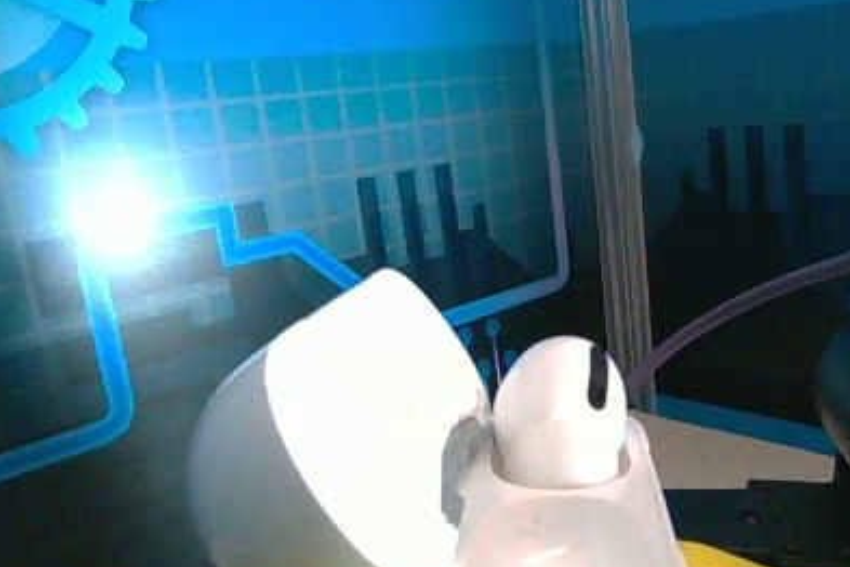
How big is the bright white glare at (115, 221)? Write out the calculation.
Physical span ≈ 6.6 cm
Opposite edges: (112, 265), (119, 172)
Span in the image = sqrt((119 - 112)^2 + (265 - 172)^2) = 93 px
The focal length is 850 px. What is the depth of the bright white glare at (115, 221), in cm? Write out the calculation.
Distance from the camera = focal length * physical span / span in the image = 850 * 6.6 / 93 = 60.3 cm
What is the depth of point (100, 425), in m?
0.596
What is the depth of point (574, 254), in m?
0.936
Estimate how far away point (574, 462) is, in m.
0.079
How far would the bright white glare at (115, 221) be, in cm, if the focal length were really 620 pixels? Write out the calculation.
Distance from the camera = focal length * physical span / span in the image = 620 * 6.6 / 93 = 44.0 cm
